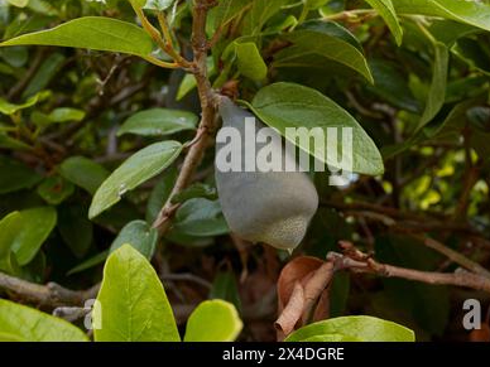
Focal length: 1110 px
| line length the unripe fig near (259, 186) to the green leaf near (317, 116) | 38 millimeters |
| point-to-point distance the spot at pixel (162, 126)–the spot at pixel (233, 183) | 119 millimeters |
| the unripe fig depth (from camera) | 417 millimeters |
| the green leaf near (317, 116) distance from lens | 432 millimeters |
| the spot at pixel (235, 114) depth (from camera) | 437 millimeters |
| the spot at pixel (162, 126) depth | 536 millimeters |
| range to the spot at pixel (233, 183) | 427 millimeters |
